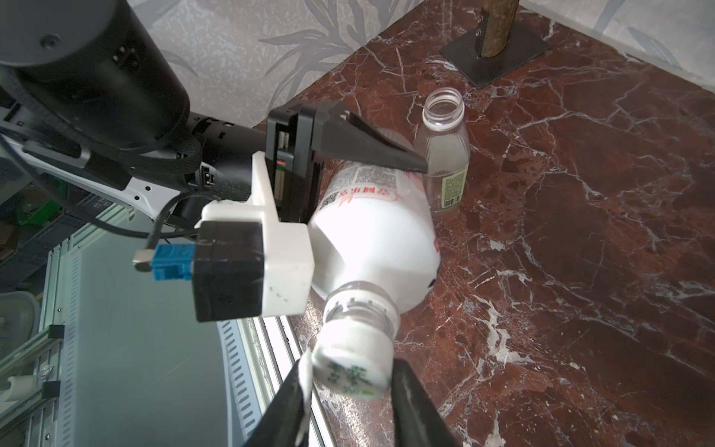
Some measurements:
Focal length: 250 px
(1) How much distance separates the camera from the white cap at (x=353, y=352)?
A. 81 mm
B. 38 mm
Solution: A.
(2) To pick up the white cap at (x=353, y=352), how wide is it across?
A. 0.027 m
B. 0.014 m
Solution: A.
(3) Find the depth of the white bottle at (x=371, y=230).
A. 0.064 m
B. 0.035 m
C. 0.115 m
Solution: C.
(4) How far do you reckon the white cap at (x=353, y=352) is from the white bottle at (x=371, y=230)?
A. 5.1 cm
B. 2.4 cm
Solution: A.
